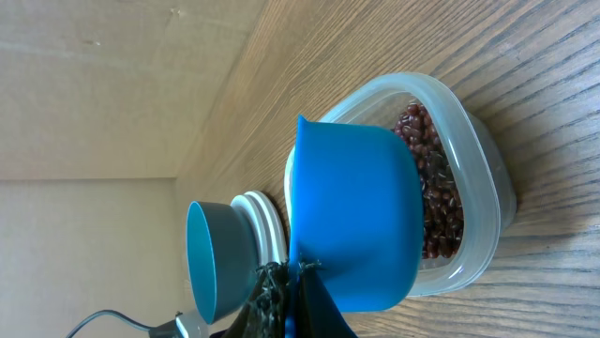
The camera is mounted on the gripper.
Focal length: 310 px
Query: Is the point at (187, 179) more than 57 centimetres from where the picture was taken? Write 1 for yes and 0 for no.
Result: 1
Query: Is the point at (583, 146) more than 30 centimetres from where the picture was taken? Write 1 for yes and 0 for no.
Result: 0
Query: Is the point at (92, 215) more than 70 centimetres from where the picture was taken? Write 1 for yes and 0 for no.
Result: 1
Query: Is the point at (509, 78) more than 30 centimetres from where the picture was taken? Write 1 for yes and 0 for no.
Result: 0
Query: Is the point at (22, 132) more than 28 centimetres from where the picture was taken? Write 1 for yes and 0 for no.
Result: 1
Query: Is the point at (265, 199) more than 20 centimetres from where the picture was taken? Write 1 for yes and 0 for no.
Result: 1
